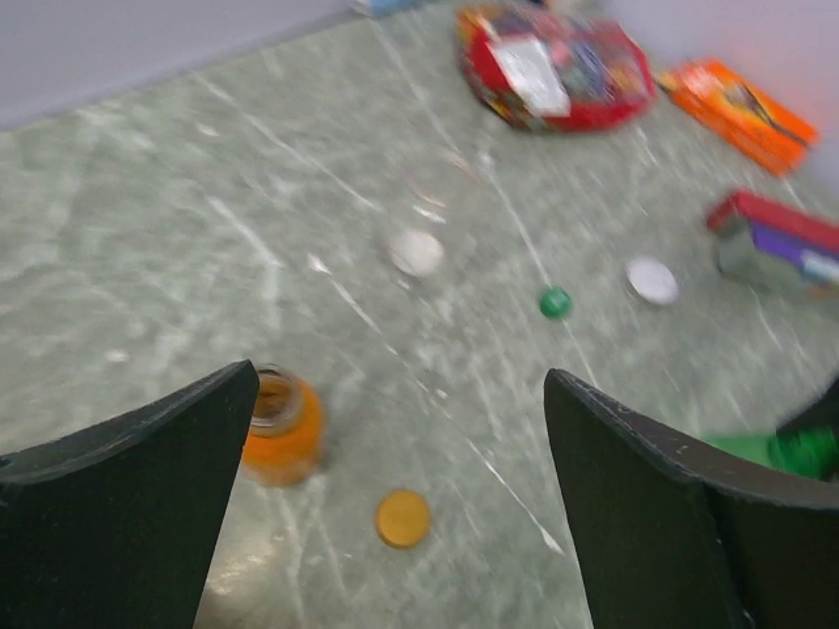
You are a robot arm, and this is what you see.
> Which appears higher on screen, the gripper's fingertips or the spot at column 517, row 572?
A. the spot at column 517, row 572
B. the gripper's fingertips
B. the gripper's fingertips
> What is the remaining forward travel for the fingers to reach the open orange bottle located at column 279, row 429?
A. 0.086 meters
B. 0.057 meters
B. 0.057 meters
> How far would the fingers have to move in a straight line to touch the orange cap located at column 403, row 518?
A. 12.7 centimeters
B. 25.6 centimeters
B. 25.6 centimeters
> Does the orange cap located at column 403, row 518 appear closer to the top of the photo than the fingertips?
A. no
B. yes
A. no
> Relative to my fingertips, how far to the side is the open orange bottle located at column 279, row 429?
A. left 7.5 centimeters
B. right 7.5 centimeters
A. left 7.5 centimeters
